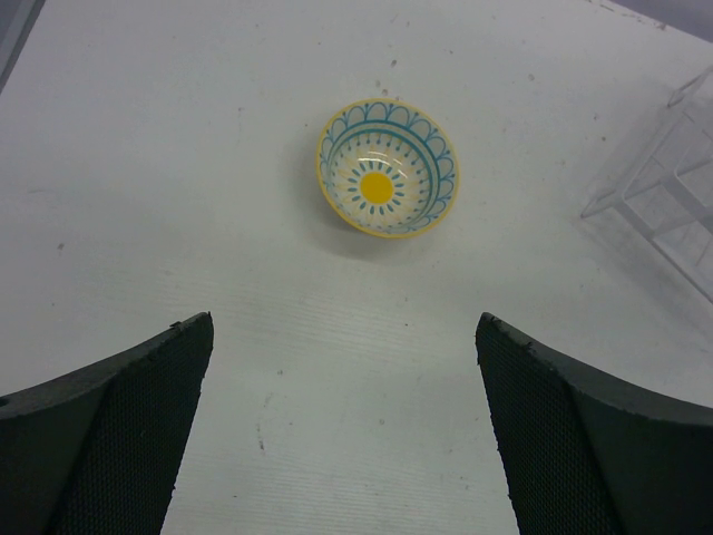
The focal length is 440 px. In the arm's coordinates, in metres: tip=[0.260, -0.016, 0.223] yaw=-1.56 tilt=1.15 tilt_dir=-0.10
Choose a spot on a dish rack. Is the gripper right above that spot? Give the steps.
Dish rack: at (682, 188)
Going straight down, the gripper lands at: (286, 377)
Gap right in the image ≈ 0.307 m
Gap up in the image ≈ 0.149 m
Image right, in the arm's axes = (cos(yaw), sin(yaw)) = (cos(-1.56), sin(-1.56)) = (0.011, -1.000)
Image up, in the arm's axes = (-sin(yaw), cos(yaw)) = (1.000, 0.011)
Move = gap right · image right + gap up · image up = 0.307 · (0.011, -1.000) + 0.149 · (1.000, 0.011) = (0.152, -0.305) m
Goal = tip + move = (0.260, -0.016) + (0.152, -0.305) = (0.412, -0.321) m
Length of the move = √(0.152² + (-0.305)²) = 0.341 m
Lined up (within 0.02 m)? 0.341 ≥ 0.02, so no
